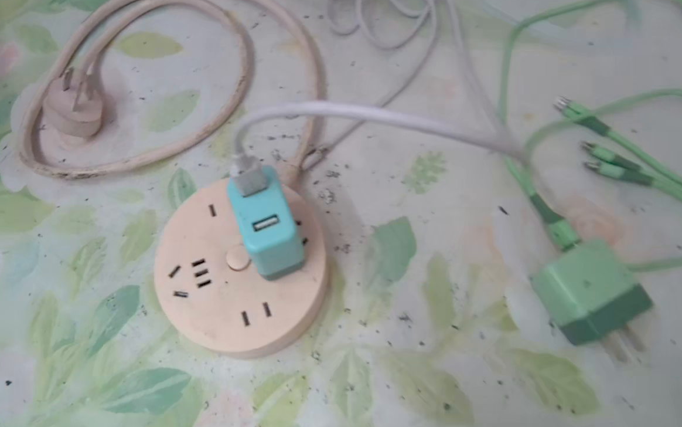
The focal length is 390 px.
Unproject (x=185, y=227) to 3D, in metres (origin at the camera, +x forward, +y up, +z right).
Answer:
(0.232, -0.009, -0.094)

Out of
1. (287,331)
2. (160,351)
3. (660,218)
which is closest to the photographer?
(287,331)

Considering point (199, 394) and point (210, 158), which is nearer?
point (199, 394)

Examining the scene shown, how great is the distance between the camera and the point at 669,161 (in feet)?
0.911

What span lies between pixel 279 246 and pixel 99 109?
0.197 meters

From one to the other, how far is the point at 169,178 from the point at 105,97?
90mm

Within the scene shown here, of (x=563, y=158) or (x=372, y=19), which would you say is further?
(x=372, y=19)

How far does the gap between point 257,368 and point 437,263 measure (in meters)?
0.127

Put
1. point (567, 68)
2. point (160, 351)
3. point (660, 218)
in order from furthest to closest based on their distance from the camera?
point (567, 68)
point (660, 218)
point (160, 351)

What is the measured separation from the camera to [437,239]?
25.7cm

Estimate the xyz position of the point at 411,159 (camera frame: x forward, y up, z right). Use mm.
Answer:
(280, 32, 47)

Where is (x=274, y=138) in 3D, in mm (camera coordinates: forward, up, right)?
(289, 49, -49)

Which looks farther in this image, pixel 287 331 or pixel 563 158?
pixel 563 158

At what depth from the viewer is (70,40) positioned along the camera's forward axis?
320 millimetres

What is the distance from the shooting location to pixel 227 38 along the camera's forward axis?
0.326 m

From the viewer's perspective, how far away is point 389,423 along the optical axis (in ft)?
0.703

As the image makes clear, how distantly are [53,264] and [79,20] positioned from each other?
0.659 ft

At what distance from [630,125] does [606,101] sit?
22 mm

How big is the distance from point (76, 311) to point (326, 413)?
17.2 centimetres

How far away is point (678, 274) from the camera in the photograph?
0.247m

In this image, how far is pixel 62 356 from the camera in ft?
0.757

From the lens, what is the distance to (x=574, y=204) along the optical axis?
10.46 inches

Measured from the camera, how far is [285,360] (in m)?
0.229
